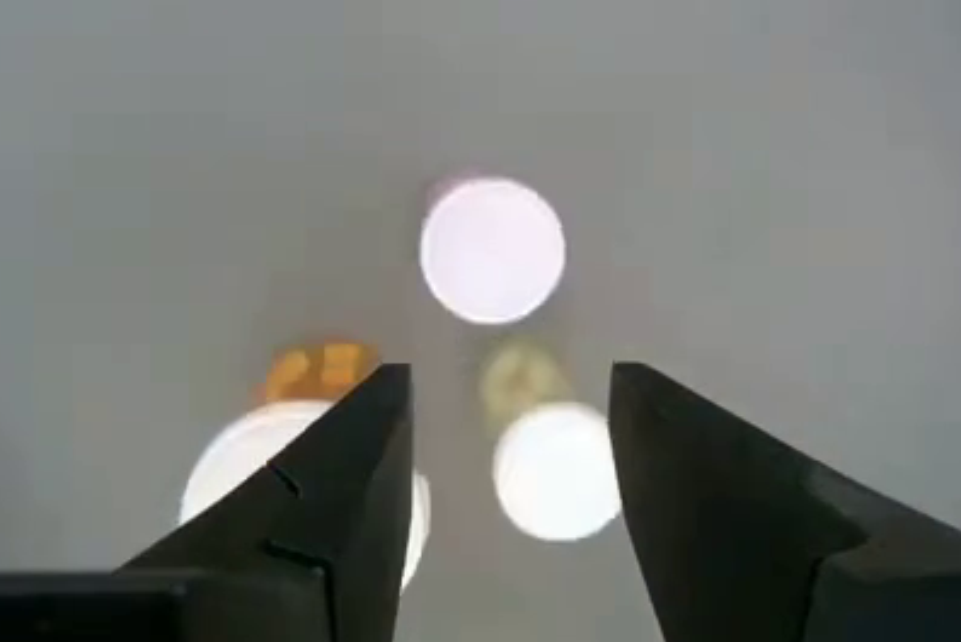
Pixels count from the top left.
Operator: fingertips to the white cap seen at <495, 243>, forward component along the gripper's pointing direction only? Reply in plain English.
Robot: The approach-axis offset between the TCP and the white cap seen at <495, 243> is 0.042 meters.
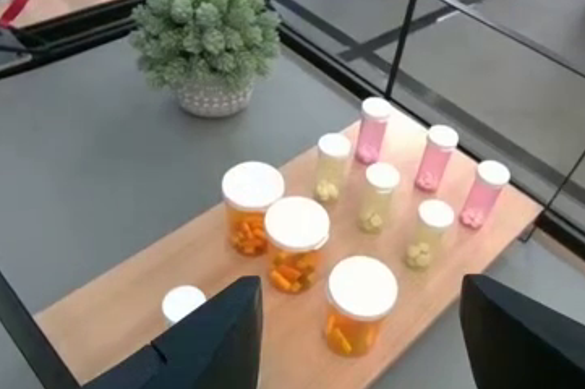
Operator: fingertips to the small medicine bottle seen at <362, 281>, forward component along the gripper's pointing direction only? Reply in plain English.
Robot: The approach-axis offset between the TCP and the small medicine bottle seen at <362, 281> is 0.208 meters.
